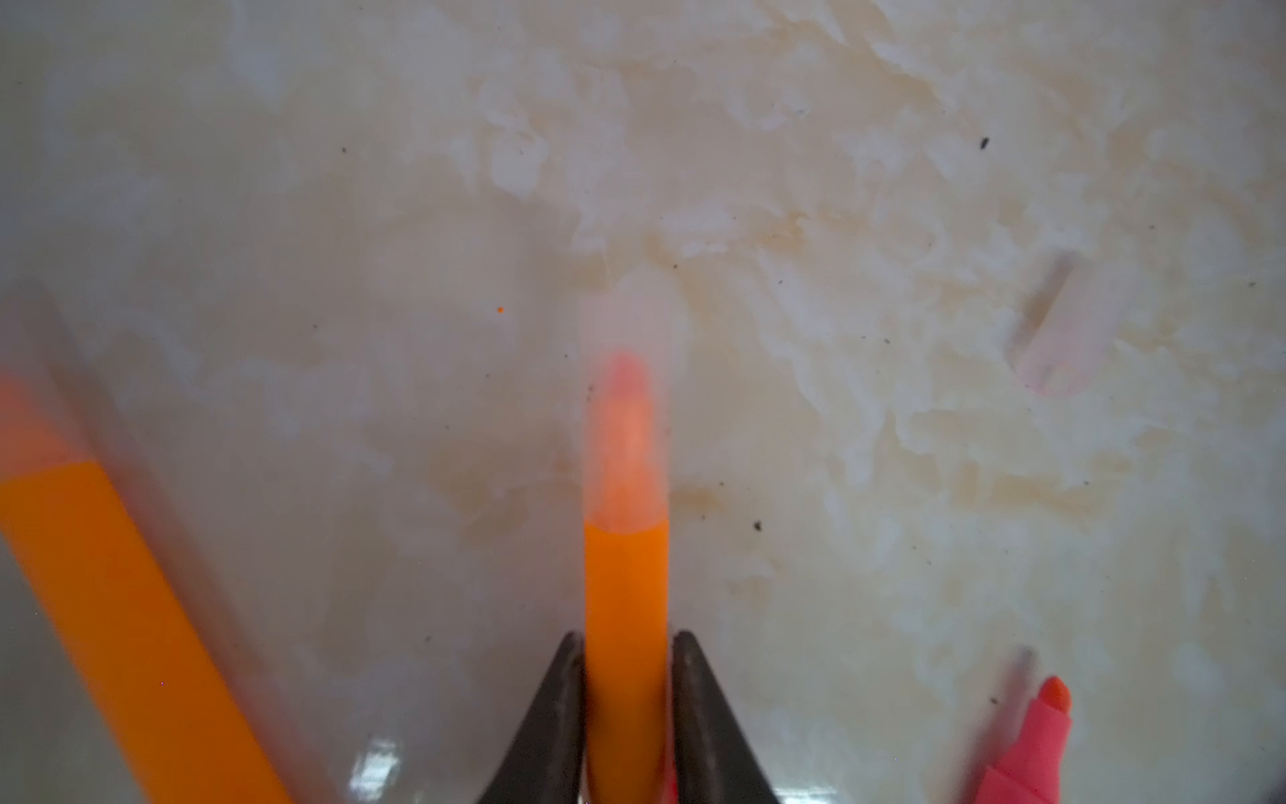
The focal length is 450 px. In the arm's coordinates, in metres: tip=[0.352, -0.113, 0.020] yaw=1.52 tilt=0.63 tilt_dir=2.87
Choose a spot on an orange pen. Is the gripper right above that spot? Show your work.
Orange pen: pixel (627, 648)
Where the gripper would land: (622, 661)
Gap right in the picture ≈ -0.001 m
Gap up in the picture ≈ 0.007 m
Picture right, in the arm's axes = (cos(yaw), sin(yaw)) = (cos(1.52), sin(1.52)) = (0.051, 0.999)
Picture up, in the arm's axes = (-sin(yaw), cos(yaw)) = (-0.999, 0.051)
Move = gap right × picture right + gap up × picture up = -0.001 × (0.051, 0.999) + 0.007 × (-0.999, 0.051) = (-0.007, -0.001) m
Target = tip + move = (0.352, -0.113) + (-0.007, -0.001) = (0.345, -0.114) m
Distance to move = √((-0.007)² + (-0.001)²) = 0.007 m
Lined up (within 0.02 m)? 0.007 < 0.02, so yes
